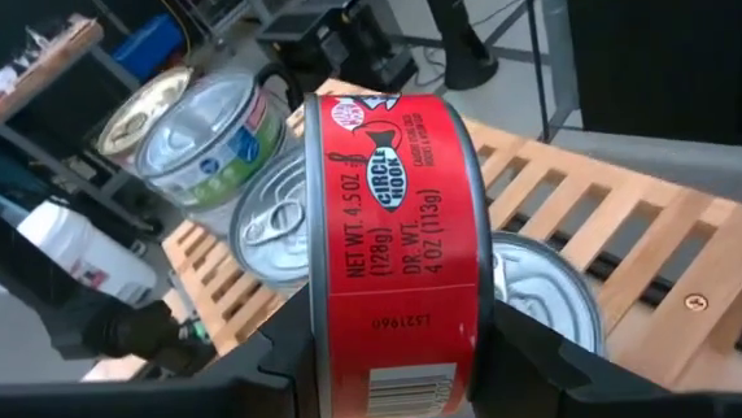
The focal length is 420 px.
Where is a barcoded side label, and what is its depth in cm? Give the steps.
Position in the image: (410, 390)
Edges: (368, 394), (451, 388)
Apparent size = √((451 - 368)² + (394 - 388)²) = 83 px
Physical size ≈ 1.7 cm
Depth = focal length × physical size / apparent size = 420 × 1.7 / 83 = 8.6 cm
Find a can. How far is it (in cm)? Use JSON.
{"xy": [396, 216], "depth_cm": 7.8}
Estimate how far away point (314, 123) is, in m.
0.09
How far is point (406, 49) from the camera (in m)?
2.06
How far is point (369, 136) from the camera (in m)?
0.09
